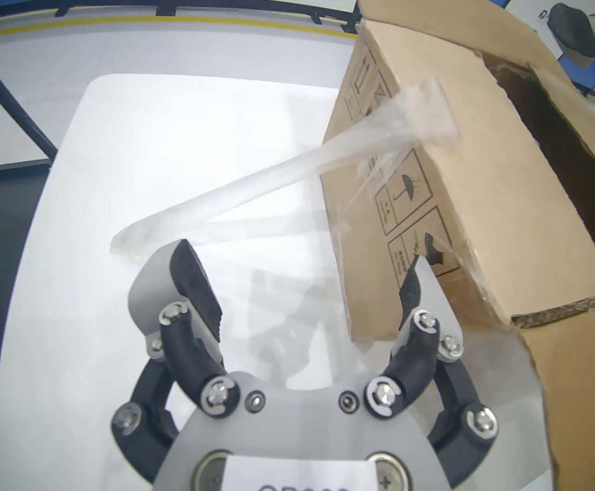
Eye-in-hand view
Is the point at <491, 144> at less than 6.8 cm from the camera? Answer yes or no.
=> no
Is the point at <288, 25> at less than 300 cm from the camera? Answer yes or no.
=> yes
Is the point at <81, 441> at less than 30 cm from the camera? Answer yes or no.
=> yes
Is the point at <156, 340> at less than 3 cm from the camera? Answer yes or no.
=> no
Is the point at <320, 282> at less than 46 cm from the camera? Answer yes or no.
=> yes
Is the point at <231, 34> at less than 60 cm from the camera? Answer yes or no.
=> no
